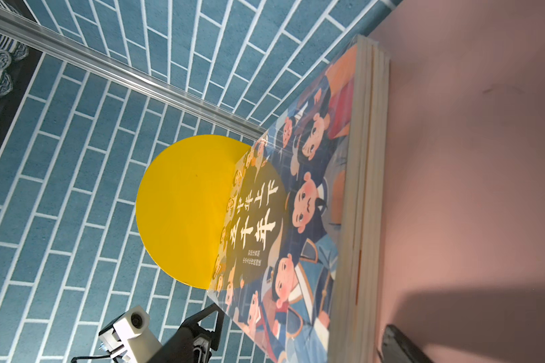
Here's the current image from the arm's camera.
Still short of the book after the jaws advance 2 cm straight ahead? Write 1 for yes and 0 for no. 1
